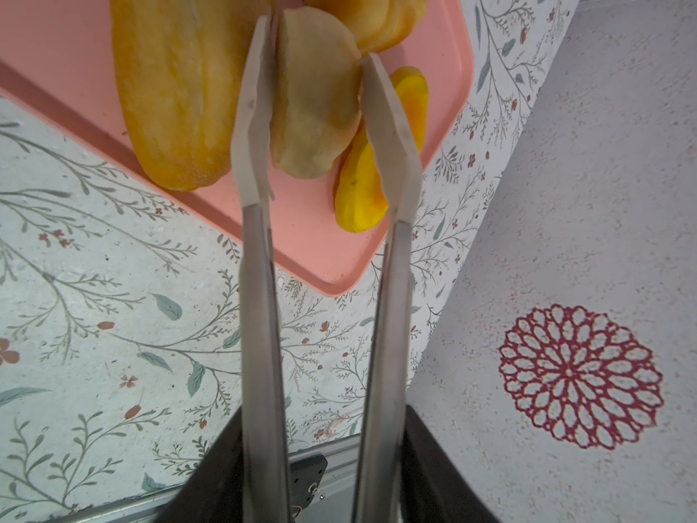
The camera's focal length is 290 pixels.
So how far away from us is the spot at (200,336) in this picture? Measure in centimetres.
22 centimetres

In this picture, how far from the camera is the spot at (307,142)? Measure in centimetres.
14 centimetres

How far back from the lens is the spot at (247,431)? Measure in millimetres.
73 millimetres

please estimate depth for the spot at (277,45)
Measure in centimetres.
13 centimetres

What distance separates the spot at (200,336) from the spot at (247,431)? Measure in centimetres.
17 centimetres

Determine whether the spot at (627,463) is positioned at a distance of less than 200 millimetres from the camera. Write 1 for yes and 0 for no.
0

